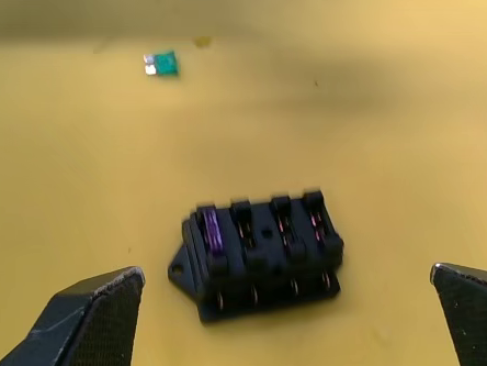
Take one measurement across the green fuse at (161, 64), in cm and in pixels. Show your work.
True size ≈ 2.0 cm
Endpoints: (144, 66), (177, 63)
Size in pixels = √((177 − 144)² + (66 − 63)²) = 33 px
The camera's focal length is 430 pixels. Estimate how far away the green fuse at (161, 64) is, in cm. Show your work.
Distance = focal length × true size ÷ size in pixels = 430 × 2.0 ÷ 33 = 26.1 cm
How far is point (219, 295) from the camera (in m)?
0.18
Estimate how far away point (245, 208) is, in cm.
18.5
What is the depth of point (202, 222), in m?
0.18
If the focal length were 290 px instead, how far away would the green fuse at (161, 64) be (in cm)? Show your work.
Distance = focal length × true size ÷ size in pixels = 290 × 2.0 ÷ 33 = 17.6 cm
